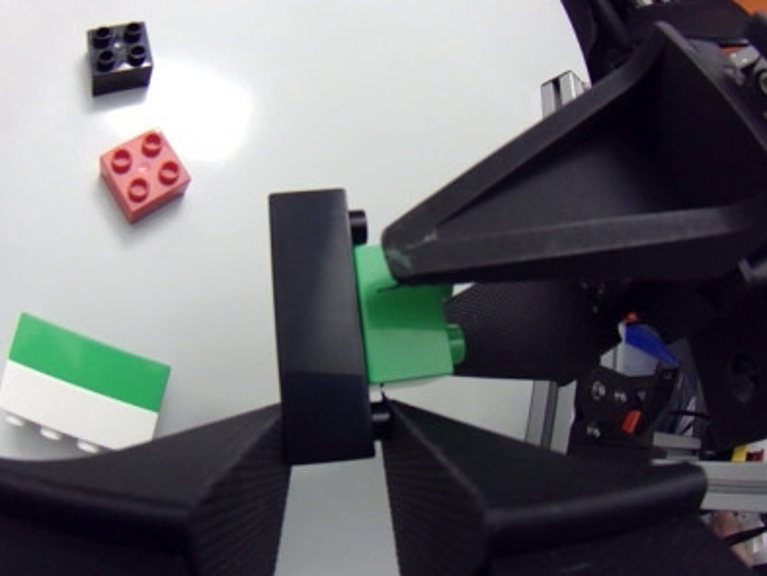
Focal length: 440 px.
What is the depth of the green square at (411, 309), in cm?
10.9
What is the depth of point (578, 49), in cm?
44.9
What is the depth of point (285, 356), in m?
0.108
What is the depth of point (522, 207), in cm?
7.6
